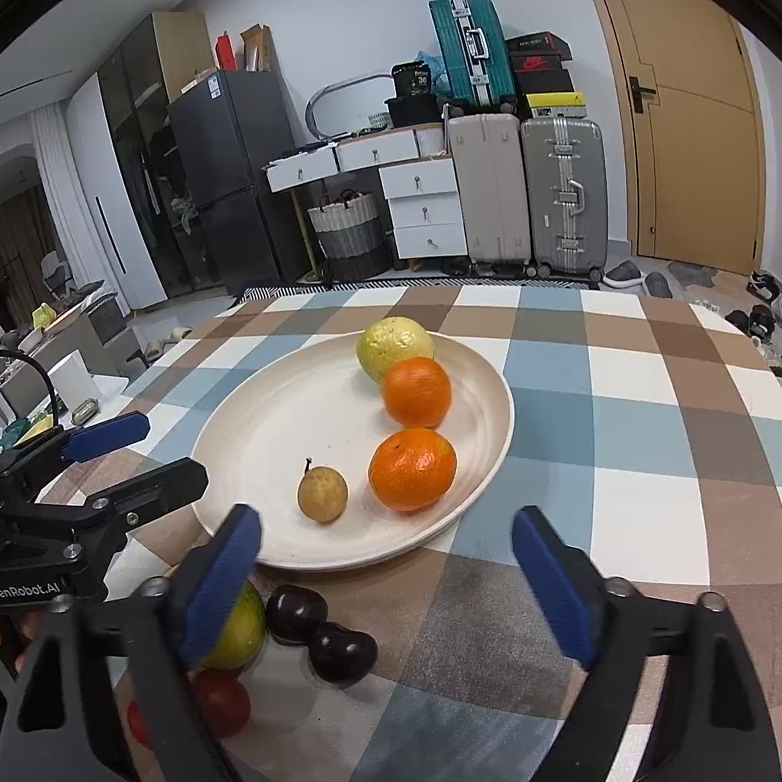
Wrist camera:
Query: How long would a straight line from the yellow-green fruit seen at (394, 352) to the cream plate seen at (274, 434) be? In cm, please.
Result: Somewhere around 9.9 cm.
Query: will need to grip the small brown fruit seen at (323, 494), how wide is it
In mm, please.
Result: It measures about 25 mm.
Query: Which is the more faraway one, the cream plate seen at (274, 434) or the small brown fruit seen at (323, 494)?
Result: The cream plate is deeper.
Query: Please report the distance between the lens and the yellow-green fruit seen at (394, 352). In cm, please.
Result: 23.2 cm or so.
